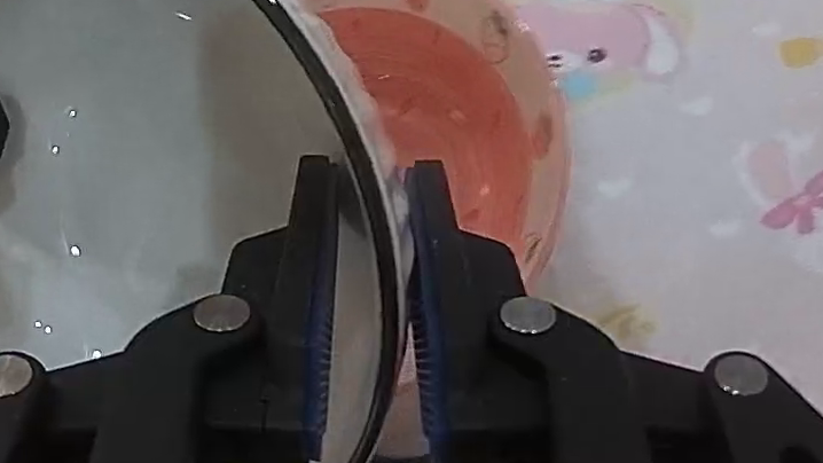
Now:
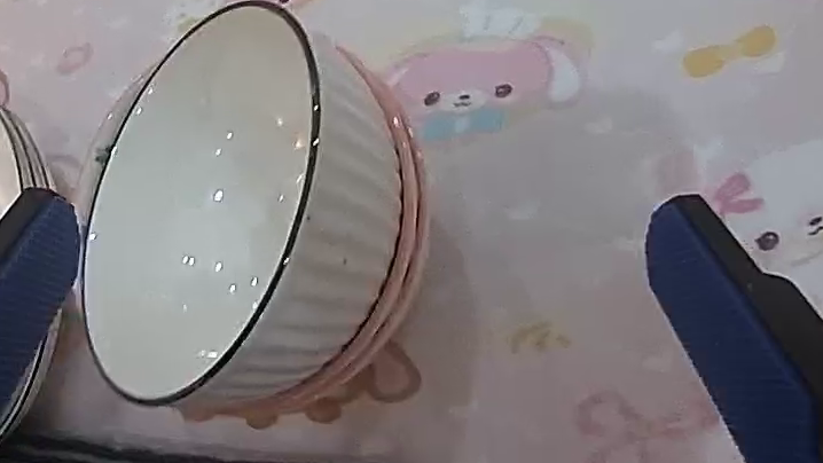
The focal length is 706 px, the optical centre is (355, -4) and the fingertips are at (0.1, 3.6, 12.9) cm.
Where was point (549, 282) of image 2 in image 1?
[639, 264]
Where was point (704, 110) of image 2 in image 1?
[798, 102]
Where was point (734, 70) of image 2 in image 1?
out of view
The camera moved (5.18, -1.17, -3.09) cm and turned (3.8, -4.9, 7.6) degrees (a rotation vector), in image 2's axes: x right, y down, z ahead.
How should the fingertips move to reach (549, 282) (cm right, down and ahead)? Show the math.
Same point in image 1: (639, 264)
Lens distortion: too large to triangulate
Estimated depth ≈ 21.2 cm
Right of the camera ≈ 6.4 cm
Down from the camera ≈ 9.4 cm
From the fingertips = (right, down, depth) − fingertips = (6.4, 9.4, 21.2) − (0.1, 3.6, 12.9) = (6.3, 5.8, 8.3) cm
Between the fingers? no
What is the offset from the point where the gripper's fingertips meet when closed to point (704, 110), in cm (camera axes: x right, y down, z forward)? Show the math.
Same point in image 1: (798, 102)
Lens distortion: too large to triangulate
Estimated depth ≈ 21.7 cm
Right of the camera ≈ 11.9 cm
Down from the camera ≈ 3.9 cm
From the fingertips = (right, down, depth) − fingertips = (11.9, 3.9, 21.7) − (0.1, 3.6, 12.9) = (11.8, 0.3, 8.8) cm
Between the fingers? no
